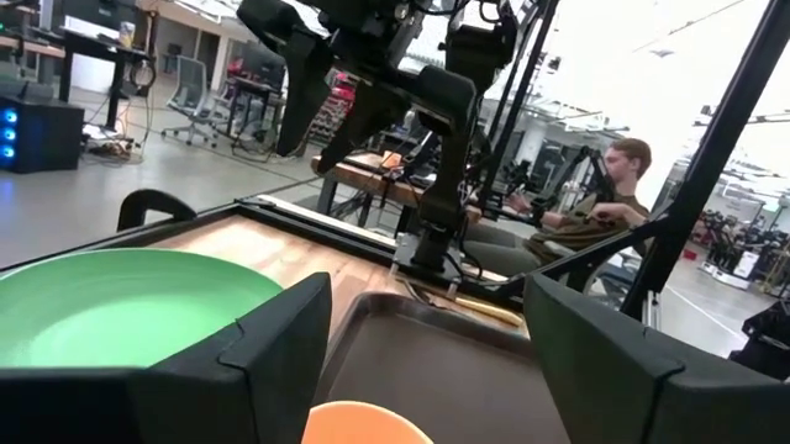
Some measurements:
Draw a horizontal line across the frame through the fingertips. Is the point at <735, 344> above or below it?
In the frame, the point at <735, 344> is below the fingertips.
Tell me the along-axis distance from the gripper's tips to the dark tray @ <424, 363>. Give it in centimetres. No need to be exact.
29 centimetres or so.
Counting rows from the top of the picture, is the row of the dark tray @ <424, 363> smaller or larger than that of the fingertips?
The row number is larger for the dark tray @ <424, 363>.
